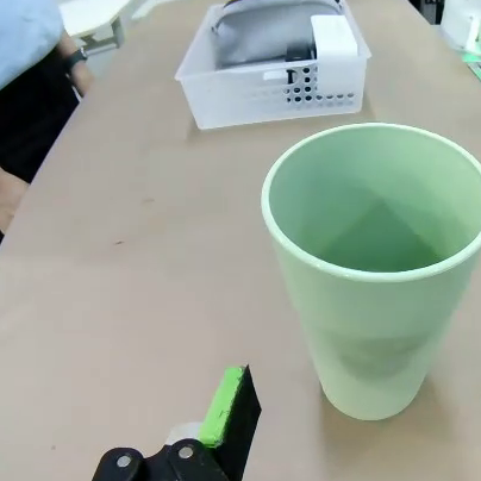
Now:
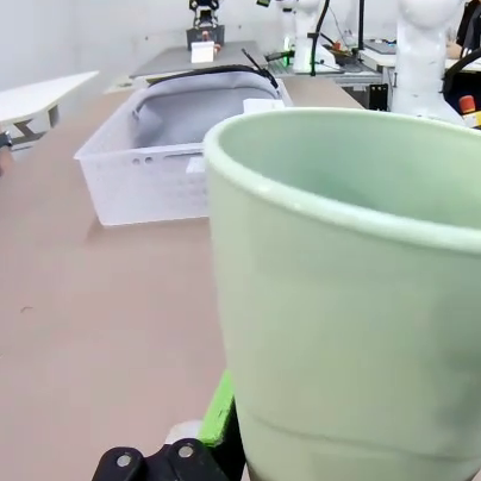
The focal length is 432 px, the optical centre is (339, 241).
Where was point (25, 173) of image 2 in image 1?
[113, 86]
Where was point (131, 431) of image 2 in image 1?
[245, 281]
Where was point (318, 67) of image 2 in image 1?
out of view
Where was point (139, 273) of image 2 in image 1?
[237, 167]
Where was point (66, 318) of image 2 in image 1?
[182, 205]
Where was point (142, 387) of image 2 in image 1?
[250, 250]
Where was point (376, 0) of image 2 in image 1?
out of view
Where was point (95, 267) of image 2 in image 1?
[199, 164]
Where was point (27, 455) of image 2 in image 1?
[167, 306]
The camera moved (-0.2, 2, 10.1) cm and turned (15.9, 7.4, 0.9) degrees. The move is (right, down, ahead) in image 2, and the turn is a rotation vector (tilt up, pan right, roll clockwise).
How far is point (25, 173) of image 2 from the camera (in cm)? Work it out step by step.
Match in image 1: (113, 86)
Lens distortion: too large to triangulate
Depth ≈ 48.2 cm
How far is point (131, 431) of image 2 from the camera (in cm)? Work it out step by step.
Match in image 1: (245, 281)
Lens distortion: too large to triangulate
Depth ≈ 19.5 cm
